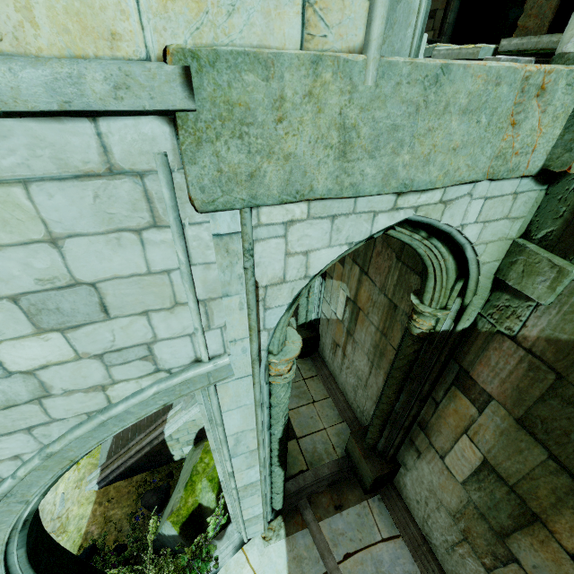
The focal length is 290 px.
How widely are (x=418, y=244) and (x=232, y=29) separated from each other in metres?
2.45

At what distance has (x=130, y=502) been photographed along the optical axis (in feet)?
30.0

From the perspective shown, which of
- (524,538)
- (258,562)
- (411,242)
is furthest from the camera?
(258,562)

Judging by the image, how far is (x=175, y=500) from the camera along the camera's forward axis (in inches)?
268

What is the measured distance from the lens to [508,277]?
125 inches

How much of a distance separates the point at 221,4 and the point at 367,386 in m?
7.07

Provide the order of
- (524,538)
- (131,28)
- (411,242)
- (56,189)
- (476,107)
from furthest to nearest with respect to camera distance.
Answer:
(524,538), (411,242), (476,107), (56,189), (131,28)

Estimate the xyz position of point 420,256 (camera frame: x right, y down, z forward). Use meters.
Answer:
(1.51, -0.35, 3.26)

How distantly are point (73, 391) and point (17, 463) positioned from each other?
0.95m

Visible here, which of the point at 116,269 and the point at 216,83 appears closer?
the point at 216,83

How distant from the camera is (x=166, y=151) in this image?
1467mm

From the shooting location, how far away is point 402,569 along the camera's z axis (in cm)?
560

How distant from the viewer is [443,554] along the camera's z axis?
536 centimetres

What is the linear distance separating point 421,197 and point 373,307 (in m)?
4.01

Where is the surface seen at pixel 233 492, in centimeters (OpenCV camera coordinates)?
(-78, 302, 421)

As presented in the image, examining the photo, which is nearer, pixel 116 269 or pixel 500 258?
pixel 116 269

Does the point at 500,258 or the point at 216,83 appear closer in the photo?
the point at 216,83

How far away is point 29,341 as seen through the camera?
5.92ft

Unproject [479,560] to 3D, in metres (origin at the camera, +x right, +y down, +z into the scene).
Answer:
(3.04, 4.32, 4.54)

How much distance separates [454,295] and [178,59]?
3664 millimetres

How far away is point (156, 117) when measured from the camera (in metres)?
1.38

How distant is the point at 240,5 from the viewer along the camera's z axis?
1.27 m

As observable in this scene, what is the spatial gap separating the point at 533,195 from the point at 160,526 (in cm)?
988
